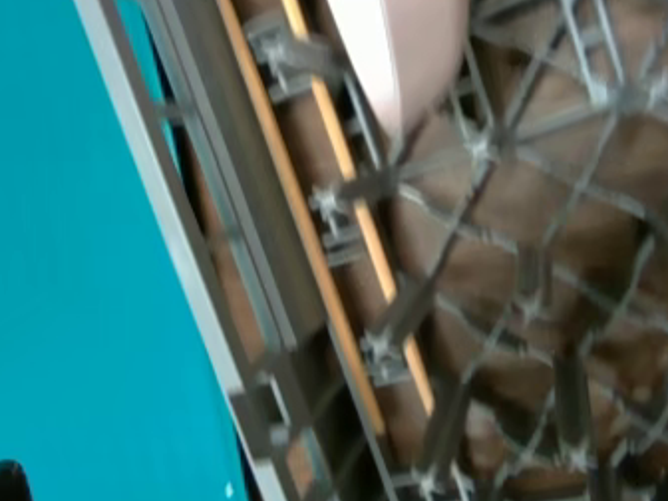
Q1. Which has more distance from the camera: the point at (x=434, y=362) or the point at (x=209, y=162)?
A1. the point at (x=434, y=362)

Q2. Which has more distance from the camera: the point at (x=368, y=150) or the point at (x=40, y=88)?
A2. the point at (x=40, y=88)

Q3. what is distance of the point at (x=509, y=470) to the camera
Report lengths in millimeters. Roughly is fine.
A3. about 306 millimeters

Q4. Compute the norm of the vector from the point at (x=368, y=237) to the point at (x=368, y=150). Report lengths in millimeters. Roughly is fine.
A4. about 43 millimeters

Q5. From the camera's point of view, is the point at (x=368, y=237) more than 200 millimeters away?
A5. yes

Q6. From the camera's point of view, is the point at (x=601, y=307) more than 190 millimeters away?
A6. yes

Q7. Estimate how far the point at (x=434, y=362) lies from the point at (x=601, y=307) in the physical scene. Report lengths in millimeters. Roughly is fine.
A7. about 81 millimeters

